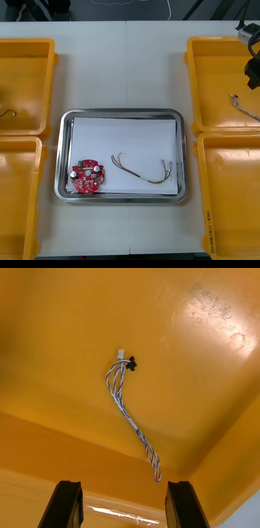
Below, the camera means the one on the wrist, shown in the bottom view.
What distance separates the spot at pixel (187, 458) from the camera, in cm?
Answer: 29.9 centimetres
What distance separates the spot at pixel (114, 291) from the camera, in cm?
Answer: 18.4 centimetres
What distance separates the spot at pixel (14, 448) from the camera, in cm?
Answer: 20.4 centimetres
What distance separates the spot at pixel (158, 353) from the camera, in cm?
Answer: 21.8 centimetres
What distance separates the spot at pixel (56, 446) from the camera, in cm?
Answer: 23.3 centimetres
